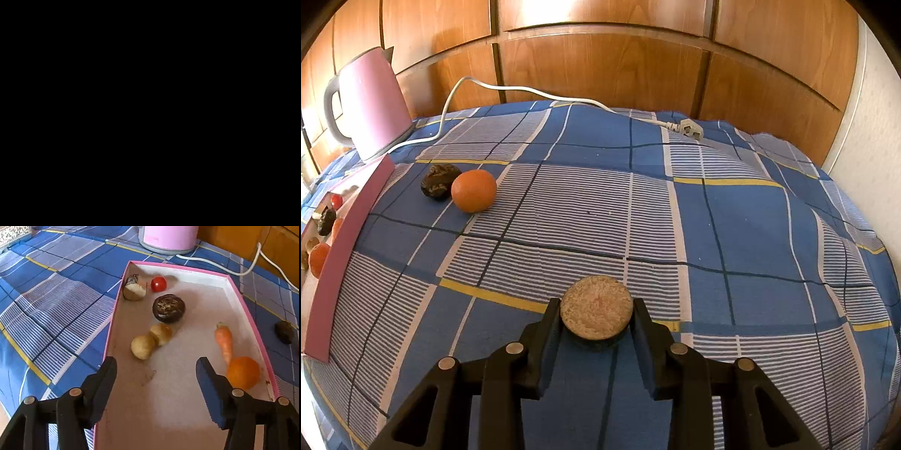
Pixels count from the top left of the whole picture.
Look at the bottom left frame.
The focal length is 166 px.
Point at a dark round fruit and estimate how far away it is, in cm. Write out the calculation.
Pixel: (168, 308)
Opposite edges: (152, 308), (185, 308)
Size in pixels = 185 − 152 = 33 px
True size ≈ 4.3 cm
Distance = focal length × true size / size in pixels = 166 × 4.3 / 33 = 21.6 cm
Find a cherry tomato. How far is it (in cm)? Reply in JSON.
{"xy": [158, 283], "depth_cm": 24.8}
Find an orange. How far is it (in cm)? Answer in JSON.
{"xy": [243, 372], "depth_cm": 14.6}
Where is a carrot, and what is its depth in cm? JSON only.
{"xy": [224, 341], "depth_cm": 19.3}
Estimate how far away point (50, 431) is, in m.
0.11
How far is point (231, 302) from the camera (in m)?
0.26
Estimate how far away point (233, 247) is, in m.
0.45
